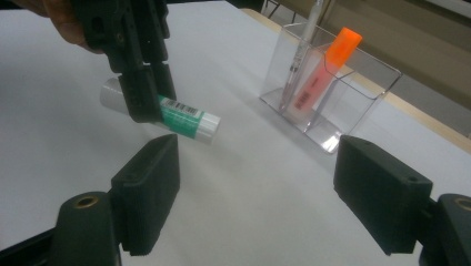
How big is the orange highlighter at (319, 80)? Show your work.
Actual span ≈ 12.0 cm
Edge pixels: (292, 120), (353, 31)
Span in pixels = √((353 - 292)² + (120 - 31)²) = 108 px
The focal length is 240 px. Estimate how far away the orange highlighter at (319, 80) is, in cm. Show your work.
Depth = focal length × actual span / span in pixels = 240 × 12.0 / 108 = 26.7 cm
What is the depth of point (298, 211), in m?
0.228
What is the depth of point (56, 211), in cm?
18.4
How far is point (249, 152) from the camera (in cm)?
26.7
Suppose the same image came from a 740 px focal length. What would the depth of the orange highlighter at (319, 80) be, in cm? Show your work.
Depth = focal length × actual span / span in pixels = 740 × 12.0 / 108 = 82.2 cm
